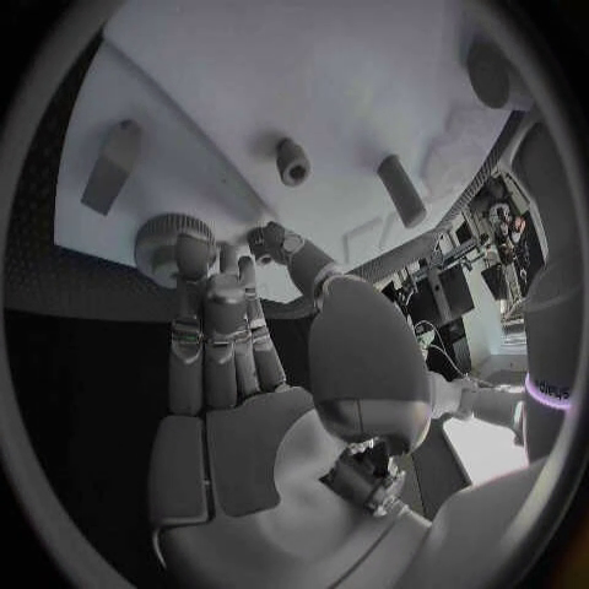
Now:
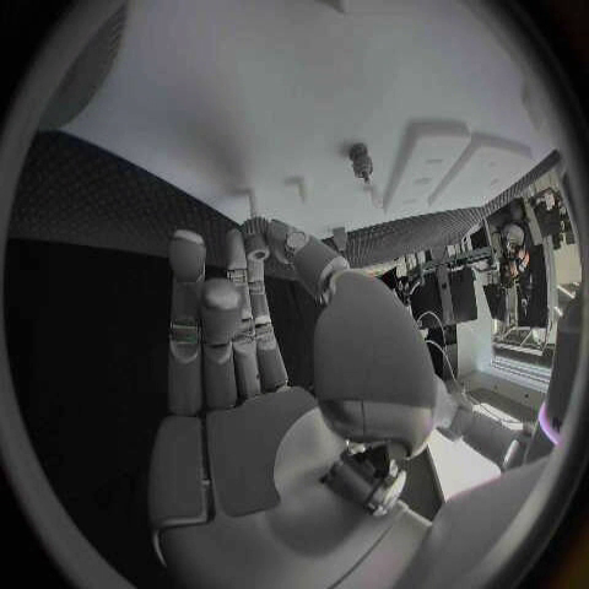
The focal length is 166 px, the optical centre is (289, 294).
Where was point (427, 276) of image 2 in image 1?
[420, 283]
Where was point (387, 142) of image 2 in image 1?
[333, 245]
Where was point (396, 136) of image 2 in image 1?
[338, 241]
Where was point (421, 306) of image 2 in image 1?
[418, 312]
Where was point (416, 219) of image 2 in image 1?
[380, 256]
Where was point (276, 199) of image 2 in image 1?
[278, 282]
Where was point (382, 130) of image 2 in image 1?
[328, 243]
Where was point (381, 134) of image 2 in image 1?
[328, 244]
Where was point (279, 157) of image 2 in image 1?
[278, 269]
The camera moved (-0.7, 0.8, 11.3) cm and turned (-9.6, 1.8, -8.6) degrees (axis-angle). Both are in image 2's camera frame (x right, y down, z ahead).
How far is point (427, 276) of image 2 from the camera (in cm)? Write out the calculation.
Same point in image 1: (420, 283)
Lens distortion: too large to triangulate
Estimated depth ≈ 96.9 cm
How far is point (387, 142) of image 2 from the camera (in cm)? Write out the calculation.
Same point in image 1: (333, 245)
Lens distortion: too large to triangulate
Estimated depth ≈ 8.5 cm
